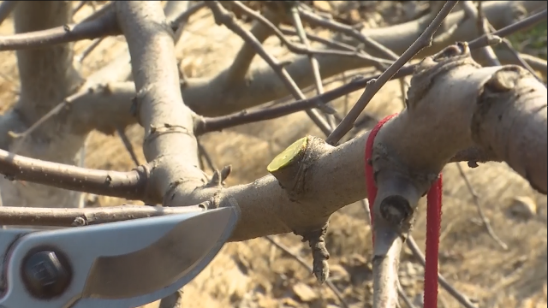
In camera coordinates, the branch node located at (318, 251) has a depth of 29.4 centimetres.
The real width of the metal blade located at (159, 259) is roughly 1.6 centimetres.
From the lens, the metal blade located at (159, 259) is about 27.7 centimetres away.
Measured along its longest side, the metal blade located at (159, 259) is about 4.9 centimetres.
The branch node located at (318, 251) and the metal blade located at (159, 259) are 5.0 centimetres apart.
